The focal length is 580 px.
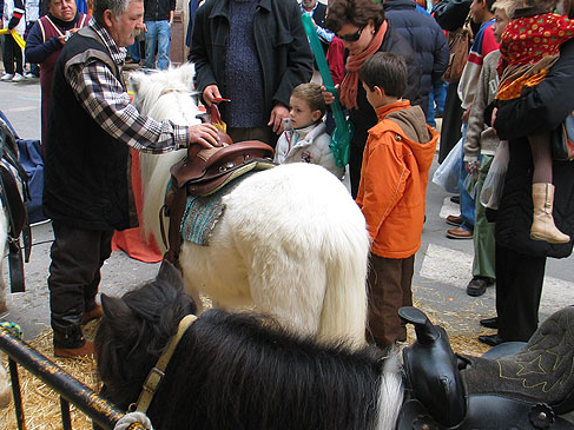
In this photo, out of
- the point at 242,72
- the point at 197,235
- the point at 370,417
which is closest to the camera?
the point at 370,417

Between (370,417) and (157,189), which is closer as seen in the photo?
(370,417)

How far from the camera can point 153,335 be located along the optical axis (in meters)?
1.46

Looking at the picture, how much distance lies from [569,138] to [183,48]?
40.4ft

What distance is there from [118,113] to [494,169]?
1986 mm

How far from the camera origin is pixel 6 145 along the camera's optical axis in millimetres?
3710

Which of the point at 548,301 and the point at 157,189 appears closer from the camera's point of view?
the point at 157,189

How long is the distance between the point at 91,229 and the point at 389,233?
1.58 metres

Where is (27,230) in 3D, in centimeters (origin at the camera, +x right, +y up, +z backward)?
(-155, -9, -349)

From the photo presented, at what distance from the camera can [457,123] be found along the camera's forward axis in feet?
18.4

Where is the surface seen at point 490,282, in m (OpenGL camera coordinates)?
(1.50, -0.49, -4.33)

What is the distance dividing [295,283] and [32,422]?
1.49m

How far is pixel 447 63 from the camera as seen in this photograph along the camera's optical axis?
4.98 meters

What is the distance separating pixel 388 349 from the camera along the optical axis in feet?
5.26

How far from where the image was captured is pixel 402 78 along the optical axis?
10.1ft

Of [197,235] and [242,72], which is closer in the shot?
[197,235]

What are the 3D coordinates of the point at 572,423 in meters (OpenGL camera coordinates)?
(0.69, -0.50, -1.42)

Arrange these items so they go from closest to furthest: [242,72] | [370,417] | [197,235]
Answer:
[370,417] < [197,235] < [242,72]

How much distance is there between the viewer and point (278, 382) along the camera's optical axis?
1.37 m

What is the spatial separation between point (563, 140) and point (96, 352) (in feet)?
7.55

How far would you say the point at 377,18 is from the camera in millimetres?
3568

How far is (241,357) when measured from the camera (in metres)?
1.39

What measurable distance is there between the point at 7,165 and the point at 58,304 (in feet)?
2.90
